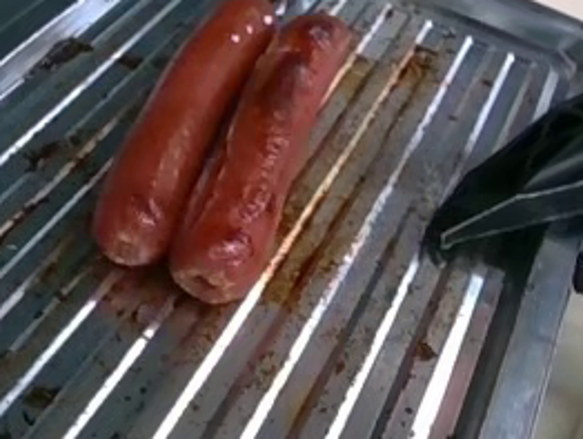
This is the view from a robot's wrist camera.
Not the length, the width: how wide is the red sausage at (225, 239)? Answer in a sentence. From the image, the width of the red sausage at (225, 239) is estimated at 19 millimetres.
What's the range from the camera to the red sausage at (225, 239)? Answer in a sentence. The distance from the camera to the red sausage at (225, 239) is 182 millimetres.
